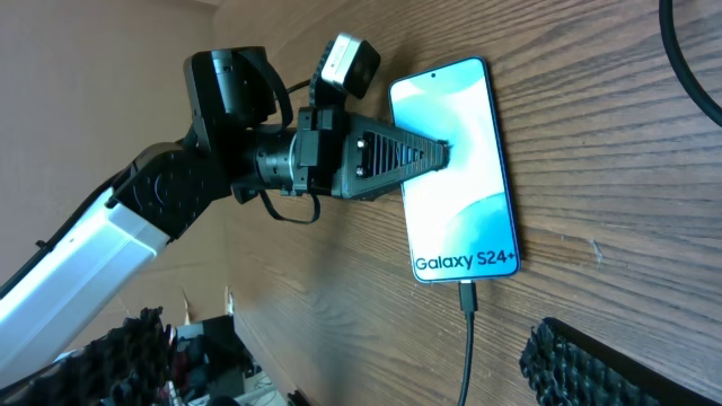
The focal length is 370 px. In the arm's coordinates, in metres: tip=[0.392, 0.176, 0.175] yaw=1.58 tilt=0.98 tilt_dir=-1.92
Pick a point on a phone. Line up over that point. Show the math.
Phone: at (457, 201)
Where the gripper would land: (629, 238)
Gap right in the picture ≈ -0.103 m
Gap up in the picture ≈ 0.012 m
Picture right, in the arm's axes = (cos(yaw), sin(yaw)) = (cos(1.58), sin(1.58)) = (-0.009, 1.000)
Picture up, in the arm's axes = (-sin(yaw), cos(yaw)) = (-1.000, -0.009)
Move = gap right × picture right + gap up × picture up = -0.103 × (-0.009, 1.000) + 0.012 × (-1.000, -0.009) = (-0.011, -0.103) m
Target = tip + move = (0.392, 0.176) + (-0.011, -0.103) = (0.381, 0.073) m
Length of the move = √((-0.011)² + (-0.103)²) = 0.104 m
Lined up already (within 0.02 m)? 0.104 ≥ 0.02, so no
